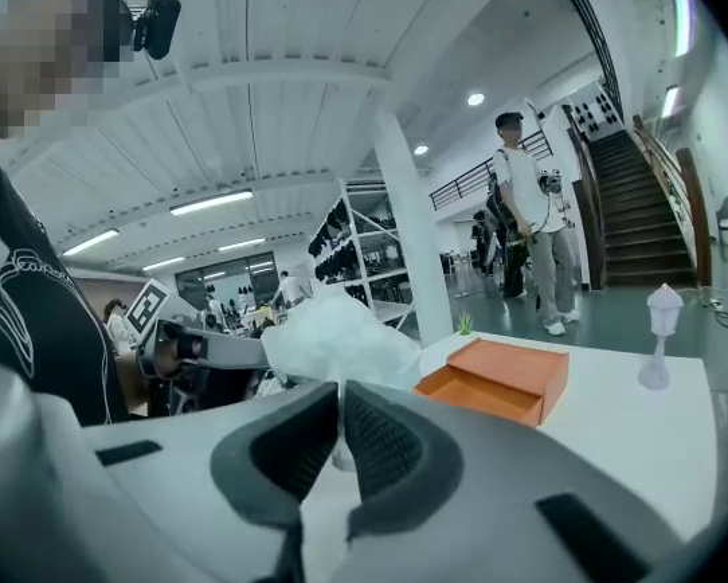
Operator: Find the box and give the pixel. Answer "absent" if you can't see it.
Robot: (501,380)
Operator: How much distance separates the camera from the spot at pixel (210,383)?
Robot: About 0.17 m.
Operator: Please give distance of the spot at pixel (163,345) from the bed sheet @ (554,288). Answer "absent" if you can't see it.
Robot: absent
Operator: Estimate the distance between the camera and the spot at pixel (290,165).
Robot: Its depth is about 2.51 m.
